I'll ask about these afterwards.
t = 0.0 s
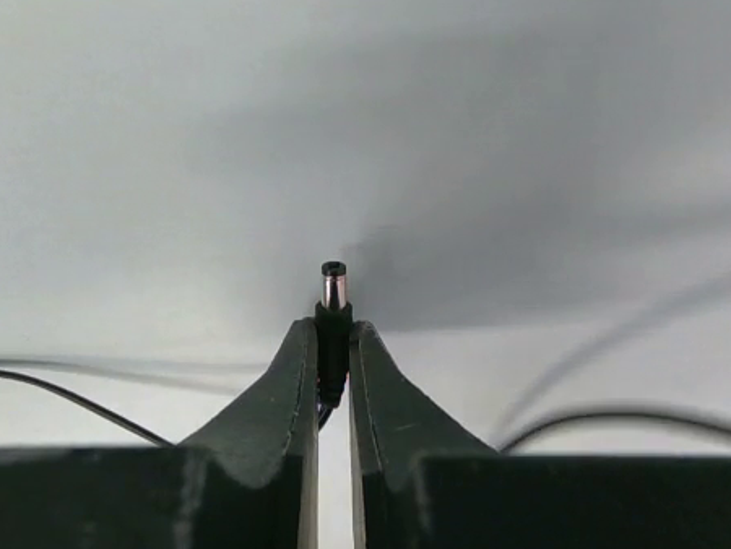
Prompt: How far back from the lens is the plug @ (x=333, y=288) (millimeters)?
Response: 135 millimetres

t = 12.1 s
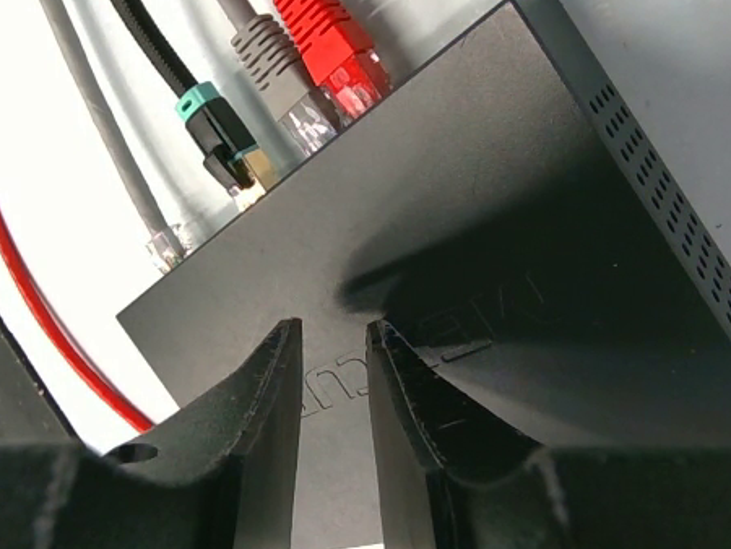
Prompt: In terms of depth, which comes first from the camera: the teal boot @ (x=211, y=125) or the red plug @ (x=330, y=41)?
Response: the red plug

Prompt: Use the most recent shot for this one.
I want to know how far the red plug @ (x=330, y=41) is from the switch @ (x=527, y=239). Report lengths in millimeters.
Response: 60 millimetres

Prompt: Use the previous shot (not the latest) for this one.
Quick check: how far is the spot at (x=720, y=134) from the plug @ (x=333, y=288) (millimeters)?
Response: 86 millimetres

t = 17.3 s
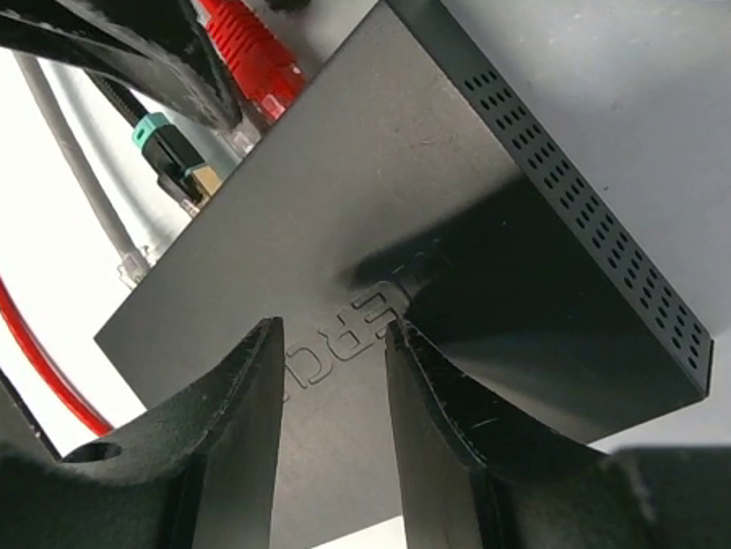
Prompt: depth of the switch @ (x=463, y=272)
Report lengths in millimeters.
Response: 139 millimetres

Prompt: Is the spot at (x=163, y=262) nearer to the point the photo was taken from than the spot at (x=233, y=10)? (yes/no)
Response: no

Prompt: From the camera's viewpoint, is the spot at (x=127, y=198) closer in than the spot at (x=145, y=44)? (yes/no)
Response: no

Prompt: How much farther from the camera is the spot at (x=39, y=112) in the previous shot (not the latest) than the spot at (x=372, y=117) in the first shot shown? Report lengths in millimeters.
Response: 96 millimetres

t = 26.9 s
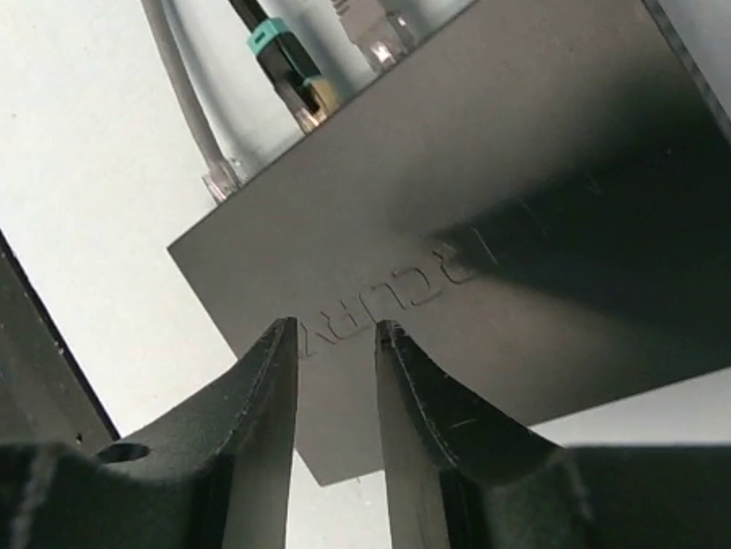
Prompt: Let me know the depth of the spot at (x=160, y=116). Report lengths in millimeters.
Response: 231 millimetres

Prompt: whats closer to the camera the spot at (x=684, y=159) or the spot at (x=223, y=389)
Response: the spot at (x=223, y=389)

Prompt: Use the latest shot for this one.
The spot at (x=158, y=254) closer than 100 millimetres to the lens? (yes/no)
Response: no

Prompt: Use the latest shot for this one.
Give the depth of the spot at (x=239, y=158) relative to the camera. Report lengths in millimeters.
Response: 220 millimetres

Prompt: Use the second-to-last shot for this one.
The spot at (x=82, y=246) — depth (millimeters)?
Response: 246 millimetres

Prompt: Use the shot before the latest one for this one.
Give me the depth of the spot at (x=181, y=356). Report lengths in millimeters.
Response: 200 millimetres

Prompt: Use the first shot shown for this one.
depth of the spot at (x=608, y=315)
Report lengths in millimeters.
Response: 160 millimetres

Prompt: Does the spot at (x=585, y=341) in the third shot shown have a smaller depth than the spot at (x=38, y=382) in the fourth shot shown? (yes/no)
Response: yes

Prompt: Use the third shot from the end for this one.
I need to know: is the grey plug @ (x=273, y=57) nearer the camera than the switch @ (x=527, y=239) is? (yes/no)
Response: no

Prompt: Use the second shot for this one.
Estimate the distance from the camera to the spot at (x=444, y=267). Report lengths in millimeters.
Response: 136 millimetres

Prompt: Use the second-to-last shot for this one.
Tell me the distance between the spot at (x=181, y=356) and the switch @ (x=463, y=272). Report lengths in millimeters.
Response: 103 millimetres

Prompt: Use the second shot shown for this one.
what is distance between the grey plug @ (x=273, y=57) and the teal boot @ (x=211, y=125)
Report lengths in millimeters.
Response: 28 millimetres

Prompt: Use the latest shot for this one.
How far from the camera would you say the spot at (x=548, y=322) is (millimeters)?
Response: 161 millimetres

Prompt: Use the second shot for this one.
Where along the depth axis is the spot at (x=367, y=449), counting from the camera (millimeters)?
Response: 173 millimetres

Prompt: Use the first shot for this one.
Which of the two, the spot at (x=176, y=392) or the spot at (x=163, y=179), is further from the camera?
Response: the spot at (x=176, y=392)

